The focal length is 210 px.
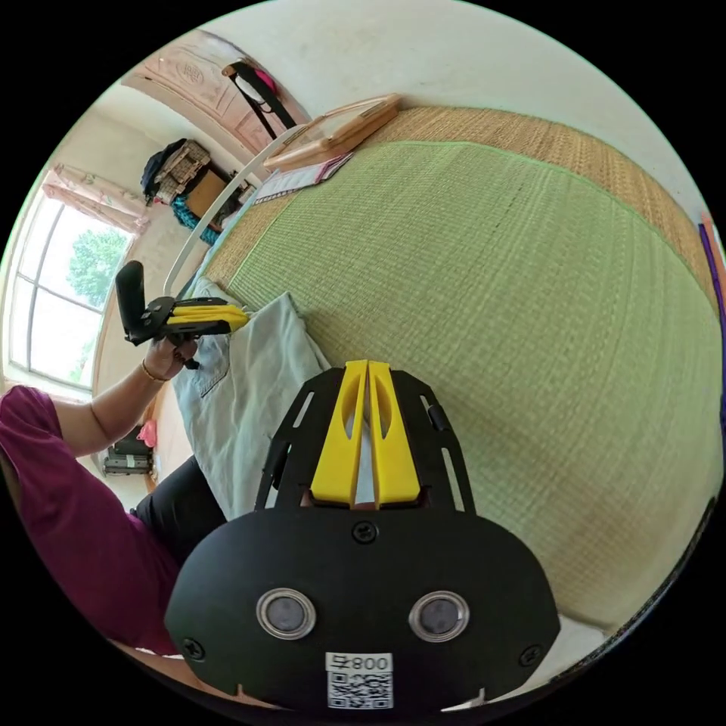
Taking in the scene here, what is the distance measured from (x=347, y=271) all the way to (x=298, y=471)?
24.5 centimetres

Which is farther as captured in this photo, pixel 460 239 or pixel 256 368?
pixel 256 368

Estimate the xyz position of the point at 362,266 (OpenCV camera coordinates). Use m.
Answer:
(-0.004, -0.126, 0.241)

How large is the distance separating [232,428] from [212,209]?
2.351 feet

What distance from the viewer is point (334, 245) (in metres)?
0.274

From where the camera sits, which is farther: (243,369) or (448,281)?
(243,369)

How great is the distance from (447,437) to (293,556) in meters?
0.066

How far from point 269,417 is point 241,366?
0.309 feet

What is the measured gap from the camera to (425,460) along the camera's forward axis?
0.225ft

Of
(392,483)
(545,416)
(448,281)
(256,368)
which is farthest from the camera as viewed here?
(256,368)

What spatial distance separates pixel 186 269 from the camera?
1.820 metres

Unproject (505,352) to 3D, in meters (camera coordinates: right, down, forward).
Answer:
(0.119, -0.016, 0.158)

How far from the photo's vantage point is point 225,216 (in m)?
1.282

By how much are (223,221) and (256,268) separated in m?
1.731

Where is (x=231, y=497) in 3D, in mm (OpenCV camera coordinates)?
(-198, 188, 245)

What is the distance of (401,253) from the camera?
0.220 meters

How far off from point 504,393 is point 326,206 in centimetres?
39.3

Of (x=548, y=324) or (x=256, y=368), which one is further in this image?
(x=256, y=368)

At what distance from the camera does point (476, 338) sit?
0.170 meters

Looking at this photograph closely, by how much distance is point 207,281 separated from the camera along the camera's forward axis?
15.14 inches

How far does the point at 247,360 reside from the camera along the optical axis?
27.0 centimetres

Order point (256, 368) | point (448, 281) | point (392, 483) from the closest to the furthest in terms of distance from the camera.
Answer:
point (392, 483), point (448, 281), point (256, 368)

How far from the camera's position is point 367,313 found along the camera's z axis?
225 millimetres
